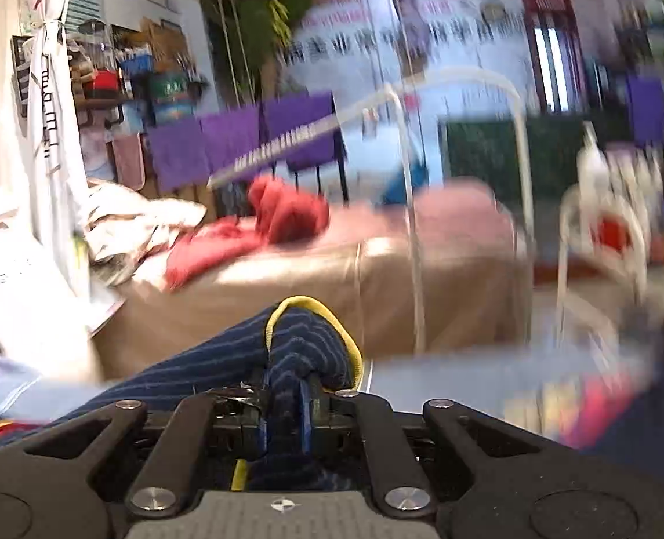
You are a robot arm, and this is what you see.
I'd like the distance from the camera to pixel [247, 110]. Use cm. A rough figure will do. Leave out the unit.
189

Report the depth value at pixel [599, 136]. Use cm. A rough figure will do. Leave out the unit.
282

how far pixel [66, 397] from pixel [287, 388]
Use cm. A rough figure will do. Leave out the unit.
63

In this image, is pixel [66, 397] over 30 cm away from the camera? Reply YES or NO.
YES

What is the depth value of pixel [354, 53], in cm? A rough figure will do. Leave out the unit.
307

